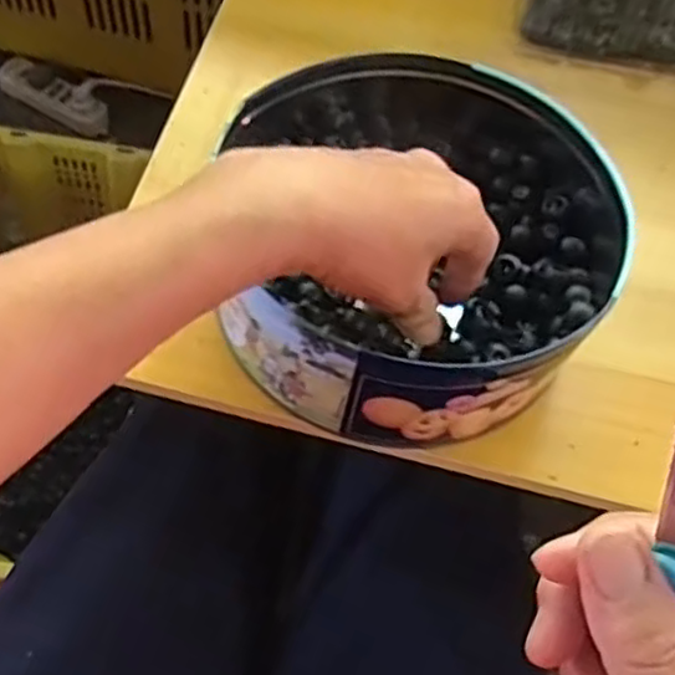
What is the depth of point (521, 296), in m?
0.36
